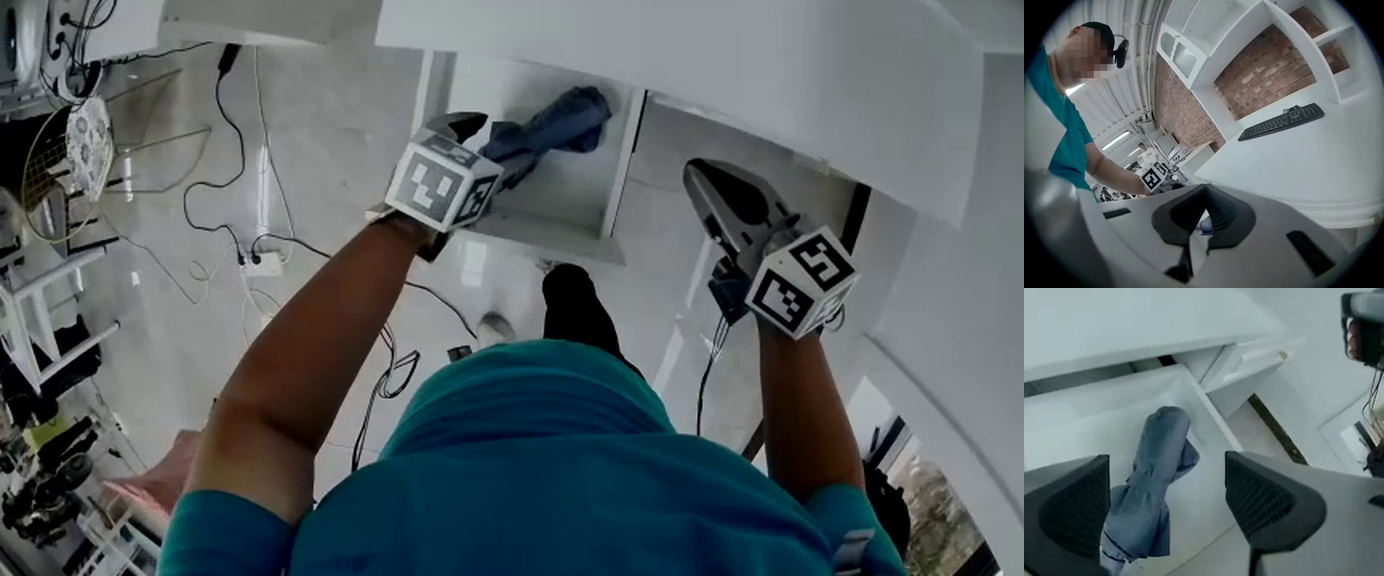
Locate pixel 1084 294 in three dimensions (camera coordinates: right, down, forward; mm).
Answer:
(-139, -154, 137)

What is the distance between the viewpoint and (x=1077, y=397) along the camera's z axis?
8.57 inches

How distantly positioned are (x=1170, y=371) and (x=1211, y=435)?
0.446 ft

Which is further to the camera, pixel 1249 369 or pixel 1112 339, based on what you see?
pixel 1249 369

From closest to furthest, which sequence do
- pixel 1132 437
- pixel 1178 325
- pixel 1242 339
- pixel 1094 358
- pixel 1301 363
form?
pixel 1094 358
pixel 1178 325
pixel 1242 339
pixel 1132 437
pixel 1301 363

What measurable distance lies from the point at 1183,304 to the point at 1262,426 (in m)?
1.203

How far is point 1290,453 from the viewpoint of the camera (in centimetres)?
129.8

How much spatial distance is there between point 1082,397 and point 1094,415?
0.184 ft

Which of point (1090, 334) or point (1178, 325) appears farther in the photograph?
point (1178, 325)

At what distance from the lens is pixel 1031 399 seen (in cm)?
17.8

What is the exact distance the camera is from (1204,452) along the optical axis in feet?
1.135

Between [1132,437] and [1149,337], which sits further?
[1132,437]

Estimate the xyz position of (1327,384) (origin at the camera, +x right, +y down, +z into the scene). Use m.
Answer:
(0.712, -0.220, 0.935)

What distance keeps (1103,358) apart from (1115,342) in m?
0.021

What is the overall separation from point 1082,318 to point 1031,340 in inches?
2.26

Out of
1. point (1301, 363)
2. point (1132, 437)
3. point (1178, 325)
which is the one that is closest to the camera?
point (1178, 325)

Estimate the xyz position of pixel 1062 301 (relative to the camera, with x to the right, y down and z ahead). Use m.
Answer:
(-0.152, -0.131, 0.119)

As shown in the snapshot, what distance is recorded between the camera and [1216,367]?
0.300 metres

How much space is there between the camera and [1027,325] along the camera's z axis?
0.092 metres

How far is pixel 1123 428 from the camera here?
0.298 m

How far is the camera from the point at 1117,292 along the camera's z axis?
16.4cm

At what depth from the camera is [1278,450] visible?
1294 mm

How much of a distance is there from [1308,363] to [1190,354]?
91.9 cm
